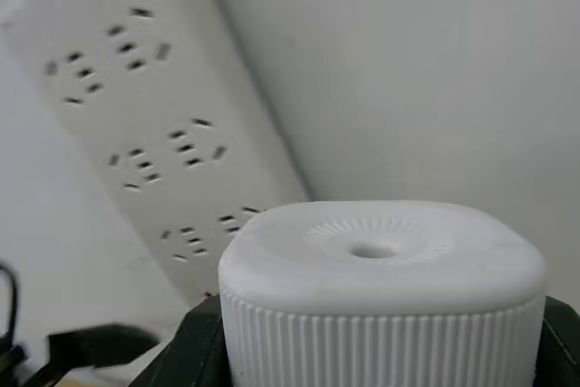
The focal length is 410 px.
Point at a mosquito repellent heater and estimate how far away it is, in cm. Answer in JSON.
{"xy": [381, 319], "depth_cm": 5.7}
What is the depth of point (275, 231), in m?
0.079
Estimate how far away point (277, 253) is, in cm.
6.6
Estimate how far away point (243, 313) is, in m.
0.061
